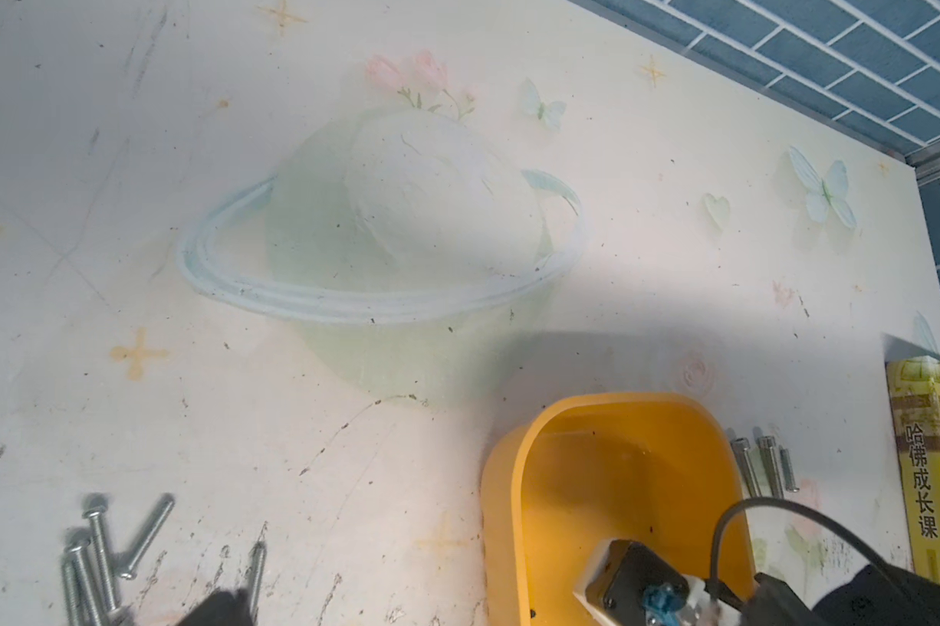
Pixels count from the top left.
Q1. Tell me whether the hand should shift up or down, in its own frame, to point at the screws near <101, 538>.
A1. Down.

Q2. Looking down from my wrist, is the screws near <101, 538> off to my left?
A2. Yes.

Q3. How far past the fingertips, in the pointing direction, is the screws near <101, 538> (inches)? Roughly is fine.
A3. About 4 in.

